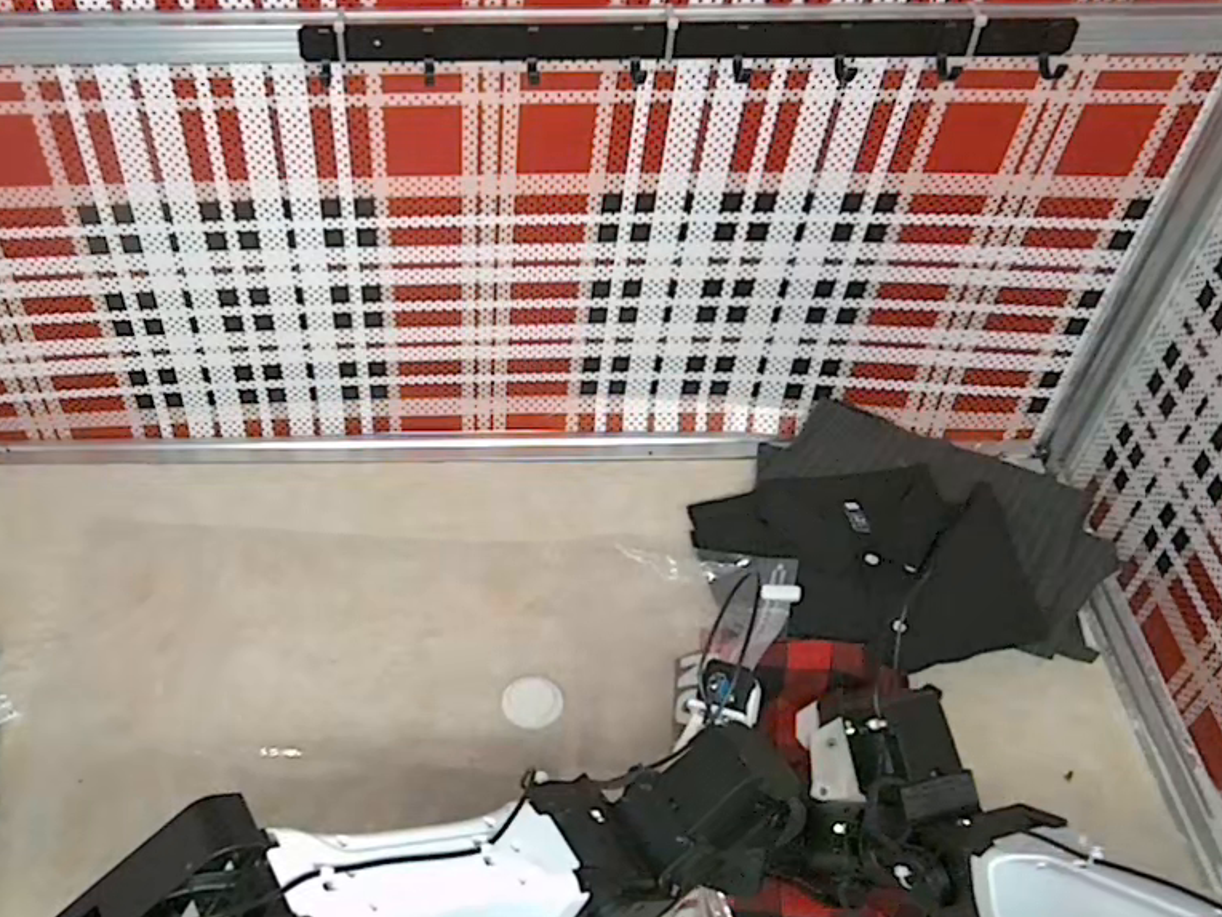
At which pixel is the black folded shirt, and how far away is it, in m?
(910, 546), 1.112 m
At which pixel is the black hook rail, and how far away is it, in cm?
(946, 40), 89.9 cm
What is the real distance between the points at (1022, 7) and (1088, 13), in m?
0.061
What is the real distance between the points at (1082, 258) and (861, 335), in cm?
20.6
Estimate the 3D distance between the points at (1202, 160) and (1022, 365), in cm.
26.5
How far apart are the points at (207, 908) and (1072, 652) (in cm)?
85.2
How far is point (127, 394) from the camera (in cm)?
124.3
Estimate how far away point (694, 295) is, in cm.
116.8
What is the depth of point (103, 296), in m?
1.140
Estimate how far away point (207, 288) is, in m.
1.143
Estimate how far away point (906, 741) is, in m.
0.723
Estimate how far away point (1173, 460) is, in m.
1.092
